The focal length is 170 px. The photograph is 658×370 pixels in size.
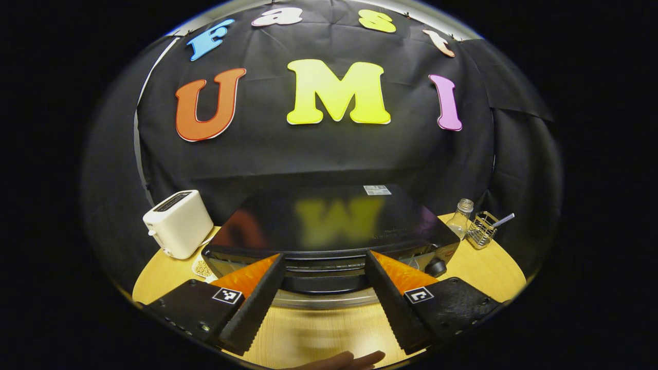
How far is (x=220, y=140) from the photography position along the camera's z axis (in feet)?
1.383

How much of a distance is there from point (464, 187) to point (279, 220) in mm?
797

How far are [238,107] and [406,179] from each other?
62.4 cm

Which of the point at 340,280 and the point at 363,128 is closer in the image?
the point at 340,280

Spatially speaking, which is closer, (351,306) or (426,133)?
(351,306)

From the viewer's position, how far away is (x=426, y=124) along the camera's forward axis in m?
0.464

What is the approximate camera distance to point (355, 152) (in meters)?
0.483

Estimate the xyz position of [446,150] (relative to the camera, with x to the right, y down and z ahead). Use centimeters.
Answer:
(46.9, -16.8, 50.1)

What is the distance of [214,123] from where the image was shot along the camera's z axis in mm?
400

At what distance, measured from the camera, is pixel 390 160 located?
50.1 cm

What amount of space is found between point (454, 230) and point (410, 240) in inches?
7.88

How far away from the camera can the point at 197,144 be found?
0.407 m

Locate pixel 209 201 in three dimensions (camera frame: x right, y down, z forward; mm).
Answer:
(-417, 55, 478)

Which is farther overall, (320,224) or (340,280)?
(320,224)

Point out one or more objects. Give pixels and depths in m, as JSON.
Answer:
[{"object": "electric oven", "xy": [329, 231], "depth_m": 0.182}]

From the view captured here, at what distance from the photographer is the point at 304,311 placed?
0.663ft

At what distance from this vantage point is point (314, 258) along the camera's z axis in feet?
0.462

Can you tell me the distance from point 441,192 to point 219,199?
861mm
